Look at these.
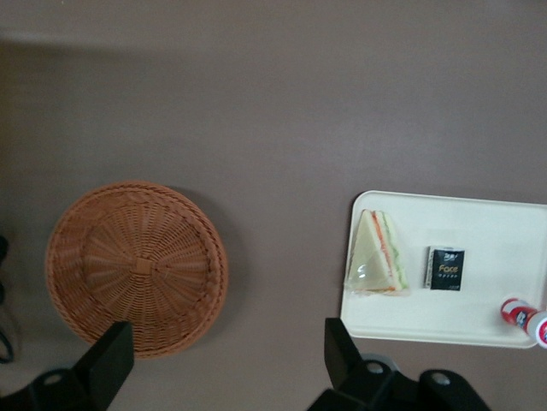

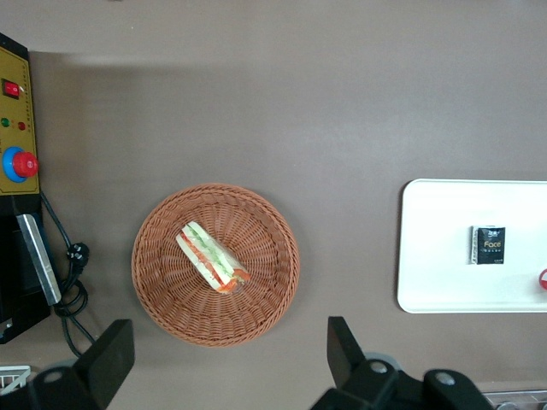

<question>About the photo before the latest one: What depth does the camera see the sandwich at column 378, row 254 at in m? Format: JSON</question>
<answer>{"value_m": 0.590}</answer>
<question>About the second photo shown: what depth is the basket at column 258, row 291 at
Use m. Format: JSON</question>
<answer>{"value_m": 0.637}</answer>
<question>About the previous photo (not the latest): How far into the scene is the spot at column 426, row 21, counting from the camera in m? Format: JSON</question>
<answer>{"value_m": 0.555}</answer>
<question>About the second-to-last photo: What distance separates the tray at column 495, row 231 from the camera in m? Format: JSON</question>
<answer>{"value_m": 0.592}</answer>
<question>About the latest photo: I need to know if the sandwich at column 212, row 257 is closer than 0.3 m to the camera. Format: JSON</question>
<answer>{"value": false}</answer>
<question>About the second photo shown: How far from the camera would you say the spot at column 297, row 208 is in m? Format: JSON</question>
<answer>{"value_m": 0.639}</answer>
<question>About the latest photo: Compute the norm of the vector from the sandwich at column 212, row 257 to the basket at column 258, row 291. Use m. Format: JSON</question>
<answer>{"value_m": 0.140}</answer>
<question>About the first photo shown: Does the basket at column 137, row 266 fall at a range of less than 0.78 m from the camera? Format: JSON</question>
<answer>{"value": true}</answer>
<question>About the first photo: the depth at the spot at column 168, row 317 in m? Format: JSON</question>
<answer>{"value_m": 0.584}</answer>
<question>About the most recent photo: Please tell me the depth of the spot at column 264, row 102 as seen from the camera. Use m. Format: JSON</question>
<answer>{"value_m": 0.620}</answer>
